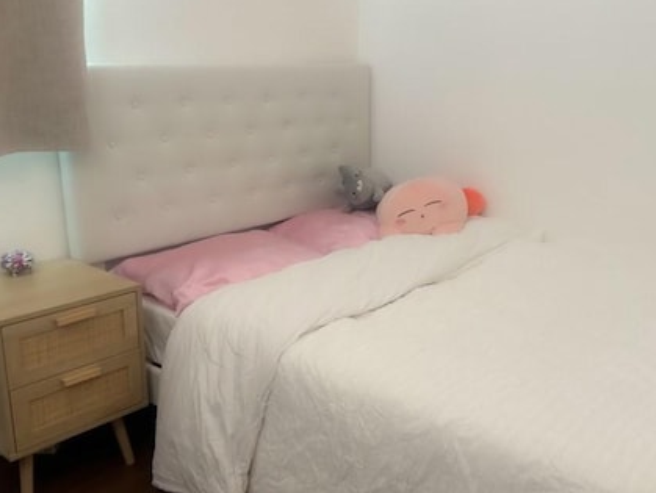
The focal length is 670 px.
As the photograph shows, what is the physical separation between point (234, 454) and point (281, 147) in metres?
1.29

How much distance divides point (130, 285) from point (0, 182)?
498 millimetres

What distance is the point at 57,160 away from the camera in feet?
6.83

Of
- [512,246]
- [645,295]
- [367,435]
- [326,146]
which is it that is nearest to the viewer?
[367,435]

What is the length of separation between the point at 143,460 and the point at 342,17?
1.92 meters

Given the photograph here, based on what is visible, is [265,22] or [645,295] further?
[265,22]

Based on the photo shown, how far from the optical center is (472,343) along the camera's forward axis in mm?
1645

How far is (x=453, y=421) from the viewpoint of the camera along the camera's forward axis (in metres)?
1.34

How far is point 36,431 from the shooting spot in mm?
1780

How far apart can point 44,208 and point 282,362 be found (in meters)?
0.96

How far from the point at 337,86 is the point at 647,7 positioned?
120 centimetres

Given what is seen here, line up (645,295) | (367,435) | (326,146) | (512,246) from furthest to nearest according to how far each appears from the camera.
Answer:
(326,146), (512,246), (645,295), (367,435)

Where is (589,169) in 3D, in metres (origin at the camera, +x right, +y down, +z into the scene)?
(0.95, -0.28, 2.40)

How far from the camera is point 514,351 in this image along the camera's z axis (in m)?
1.61

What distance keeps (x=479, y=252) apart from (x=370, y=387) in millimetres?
989

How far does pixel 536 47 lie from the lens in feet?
8.00

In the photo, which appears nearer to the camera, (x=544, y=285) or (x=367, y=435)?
(x=367, y=435)

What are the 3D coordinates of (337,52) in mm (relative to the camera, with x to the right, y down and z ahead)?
(42, -835, 2897)

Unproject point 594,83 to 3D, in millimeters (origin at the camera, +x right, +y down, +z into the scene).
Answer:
(935, -571, 2325)

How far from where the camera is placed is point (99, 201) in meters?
2.11

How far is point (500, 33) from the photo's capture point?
252 centimetres

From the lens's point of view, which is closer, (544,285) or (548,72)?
(544,285)

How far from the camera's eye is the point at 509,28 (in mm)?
2490
